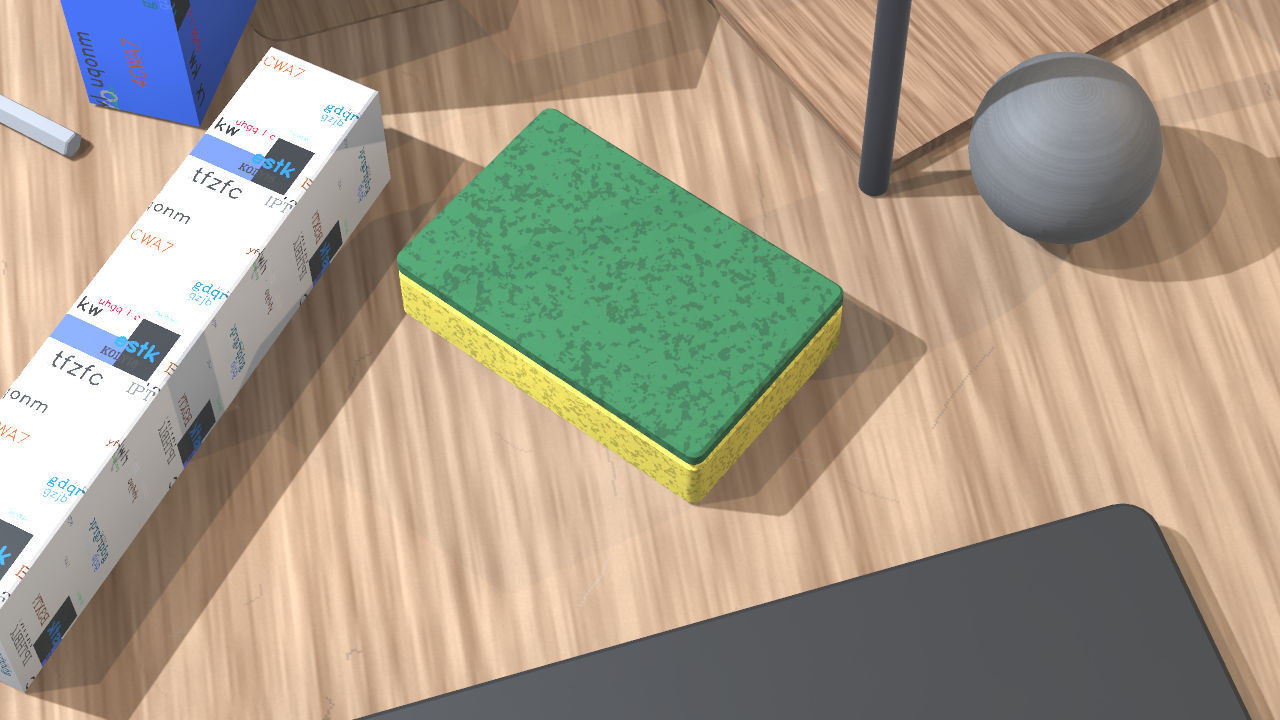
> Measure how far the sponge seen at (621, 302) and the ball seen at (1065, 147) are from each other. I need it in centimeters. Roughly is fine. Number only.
13
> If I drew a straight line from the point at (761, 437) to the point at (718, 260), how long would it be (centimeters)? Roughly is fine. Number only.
5
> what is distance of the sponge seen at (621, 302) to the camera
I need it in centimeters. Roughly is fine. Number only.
76
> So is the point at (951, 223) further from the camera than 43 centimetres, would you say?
yes
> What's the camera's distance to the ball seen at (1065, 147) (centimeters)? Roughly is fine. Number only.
76
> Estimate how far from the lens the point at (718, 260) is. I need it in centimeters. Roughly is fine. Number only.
76
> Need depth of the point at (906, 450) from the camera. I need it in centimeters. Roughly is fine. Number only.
76
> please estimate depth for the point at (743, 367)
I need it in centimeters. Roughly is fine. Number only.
74
